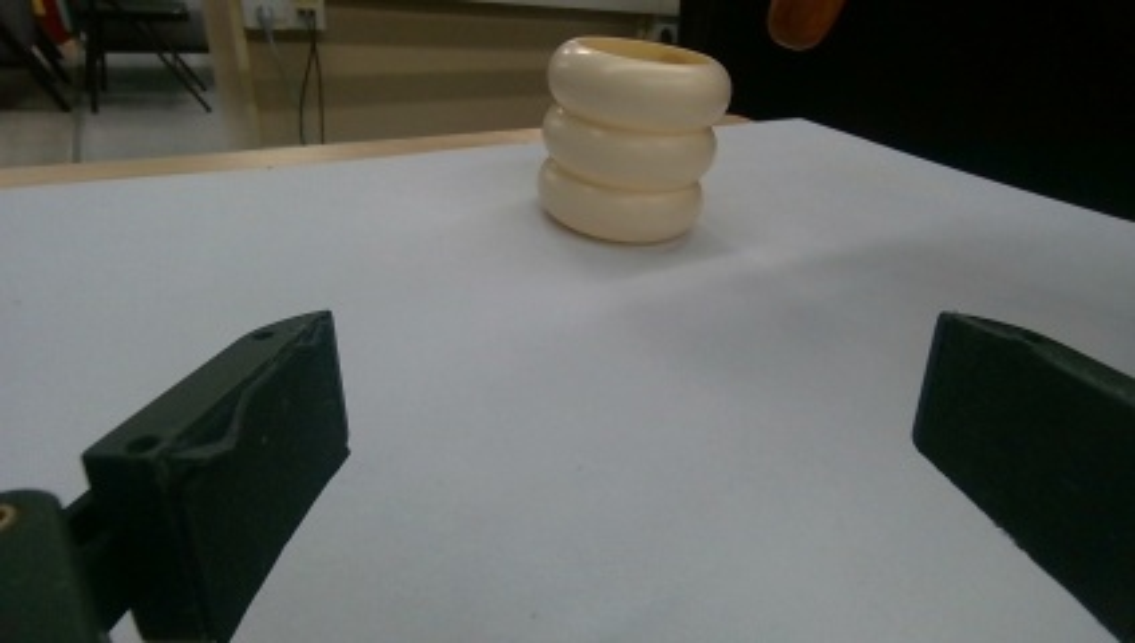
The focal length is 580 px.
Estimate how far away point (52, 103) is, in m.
2.642
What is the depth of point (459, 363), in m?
0.234
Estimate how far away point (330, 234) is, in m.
0.316
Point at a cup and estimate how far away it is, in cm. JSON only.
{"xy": [635, 137], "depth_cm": 31.1}
